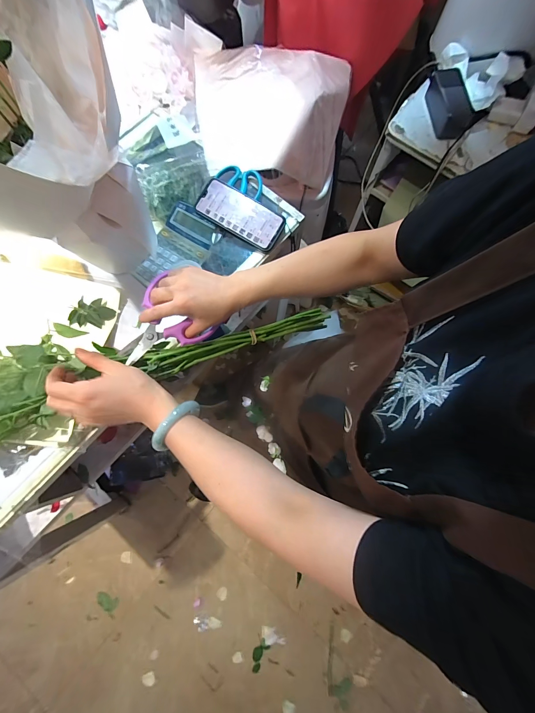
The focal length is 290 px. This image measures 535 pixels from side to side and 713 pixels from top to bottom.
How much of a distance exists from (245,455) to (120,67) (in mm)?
1044

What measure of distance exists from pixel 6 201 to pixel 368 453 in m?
0.41

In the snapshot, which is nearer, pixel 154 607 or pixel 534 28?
pixel 534 28

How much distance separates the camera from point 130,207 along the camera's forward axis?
1.402 ft

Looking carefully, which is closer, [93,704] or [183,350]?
[183,350]

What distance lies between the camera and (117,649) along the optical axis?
3.520 ft

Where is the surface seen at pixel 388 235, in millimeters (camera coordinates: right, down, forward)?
(147, -146, 356)

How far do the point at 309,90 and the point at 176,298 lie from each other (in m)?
0.60

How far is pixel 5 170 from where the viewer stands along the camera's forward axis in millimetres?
235

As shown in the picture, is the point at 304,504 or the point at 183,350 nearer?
the point at 304,504

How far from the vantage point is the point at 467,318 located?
0.23 meters

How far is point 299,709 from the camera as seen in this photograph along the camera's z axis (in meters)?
1.04

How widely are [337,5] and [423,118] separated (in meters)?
0.54

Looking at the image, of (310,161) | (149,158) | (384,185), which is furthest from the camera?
(384,185)

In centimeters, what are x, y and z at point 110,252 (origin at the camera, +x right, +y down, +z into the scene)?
(-24.3, -16.1, 45.6)

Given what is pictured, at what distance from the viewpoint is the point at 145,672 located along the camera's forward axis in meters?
1.04

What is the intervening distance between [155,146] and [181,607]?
57.90 inches

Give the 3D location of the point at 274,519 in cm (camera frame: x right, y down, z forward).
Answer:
(0.7, 15.9, 28.8)

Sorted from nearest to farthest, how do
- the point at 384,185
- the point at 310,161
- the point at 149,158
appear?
1. the point at 149,158
2. the point at 310,161
3. the point at 384,185

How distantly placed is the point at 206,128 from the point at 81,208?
0.61 metres

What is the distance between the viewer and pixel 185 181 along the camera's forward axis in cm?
64.0

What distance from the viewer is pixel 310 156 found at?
2.319ft

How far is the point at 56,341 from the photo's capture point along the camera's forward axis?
18.68 inches
